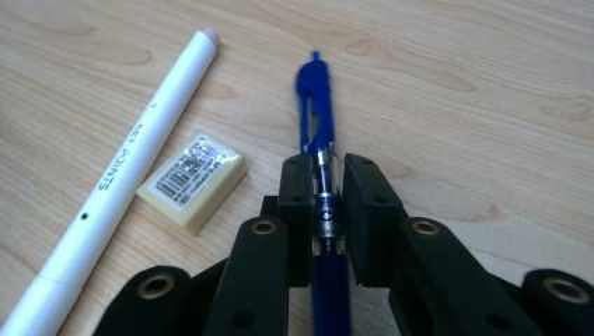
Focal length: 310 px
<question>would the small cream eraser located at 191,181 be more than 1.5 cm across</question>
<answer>yes</answer>
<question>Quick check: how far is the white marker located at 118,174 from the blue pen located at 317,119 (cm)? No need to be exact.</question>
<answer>7 cm</answer>
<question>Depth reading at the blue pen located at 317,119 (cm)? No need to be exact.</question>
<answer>11 cm</answer>
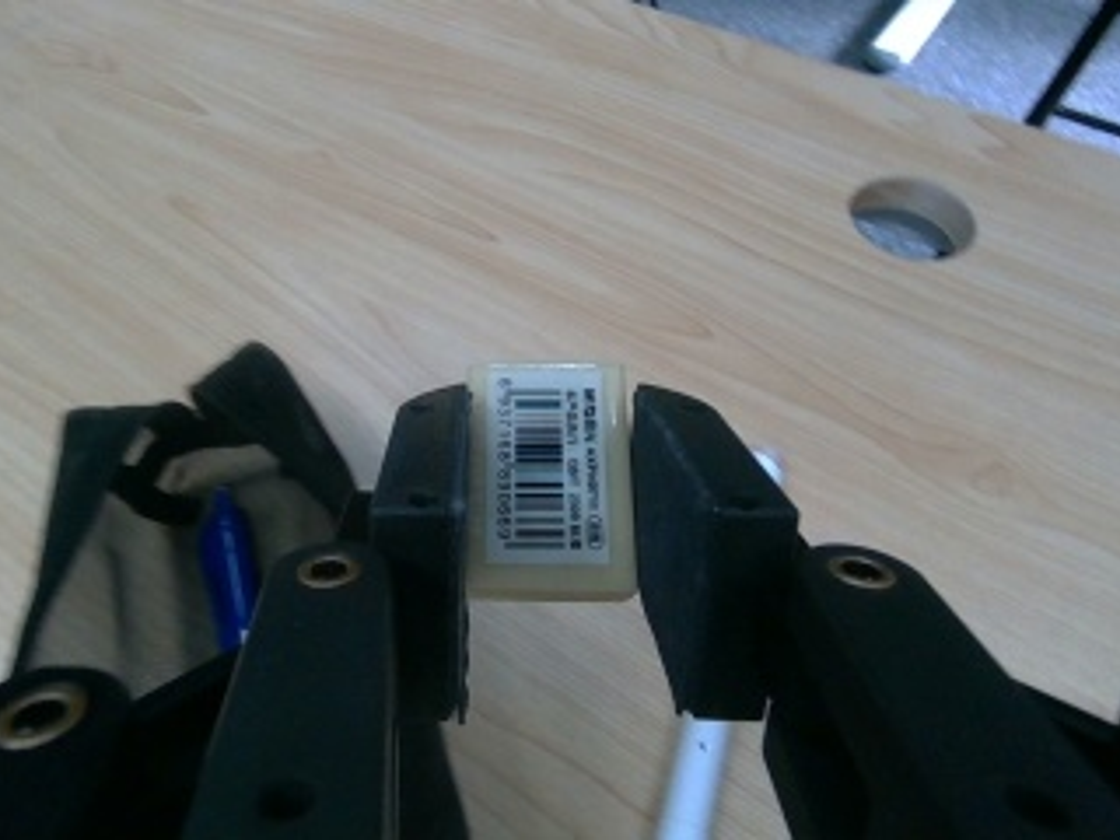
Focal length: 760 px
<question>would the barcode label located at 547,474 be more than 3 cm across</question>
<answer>no</answer>
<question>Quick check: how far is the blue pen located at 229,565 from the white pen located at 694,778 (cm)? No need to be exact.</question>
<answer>15 cm</answer>
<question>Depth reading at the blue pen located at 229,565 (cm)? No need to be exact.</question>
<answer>24 cm</answer>
